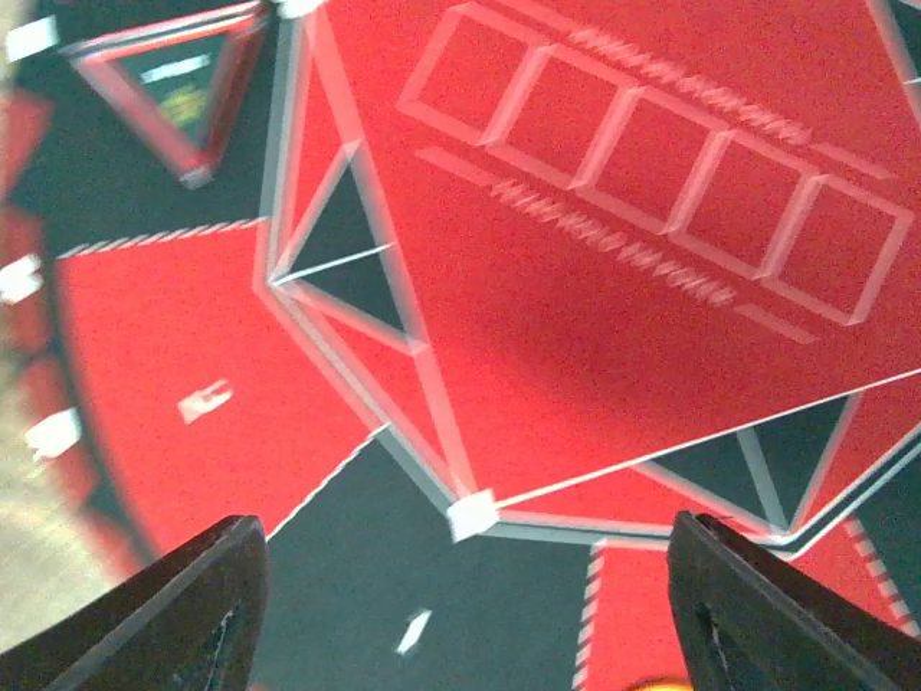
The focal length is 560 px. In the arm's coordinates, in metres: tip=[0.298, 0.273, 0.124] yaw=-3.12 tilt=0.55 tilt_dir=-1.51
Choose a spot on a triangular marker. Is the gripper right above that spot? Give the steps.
Triangular marker: at (174, 78)
Going straight down, the gripper lands at: (472, 477)
Offset right in the picture ~ -0.113 m
Offset up in the picture ~ 0.147 m
Picture right, in the arm's axes = (cos(yaw), sin(yaw)) = (cos(-3.12), sin(-3.12)) = (-1.000, -0.022)
Picture up, in the arm's axes = (-sin(yaw), cos(yaw)) = (0.022, -1.000)
Move = offset right * picture right + offset up * picture up = -0.113 * (-1.000, -0.022) + 0.147 * (0.022, -1.000) = (0.116, -0.145) m
Target = tip + move = (0.298, 0.273) + (0.116, -0.145) = (0.414, 0.128) m
Length of the move = sqrt(0.116**2 + (-0.145)**2) = 0.186 m
Lined up (within 0.02 m)? 0.186 >= 0.02, so no
